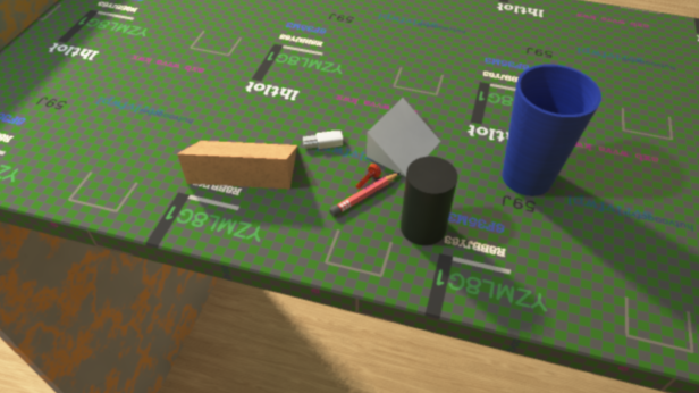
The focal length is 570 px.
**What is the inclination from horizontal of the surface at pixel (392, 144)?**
Around 34°.

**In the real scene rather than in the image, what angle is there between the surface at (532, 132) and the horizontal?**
Around 84°.

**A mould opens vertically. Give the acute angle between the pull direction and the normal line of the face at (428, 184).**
Around 0°.

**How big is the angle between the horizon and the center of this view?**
Around 49°.

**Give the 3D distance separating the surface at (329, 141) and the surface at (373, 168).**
Around 2.5 in.

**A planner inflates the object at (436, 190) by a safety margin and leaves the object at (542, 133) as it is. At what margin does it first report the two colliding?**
Around 3.0 in.

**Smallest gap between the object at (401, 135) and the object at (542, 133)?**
Around 2.9 in.

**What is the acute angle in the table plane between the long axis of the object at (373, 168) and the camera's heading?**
Around 37°.

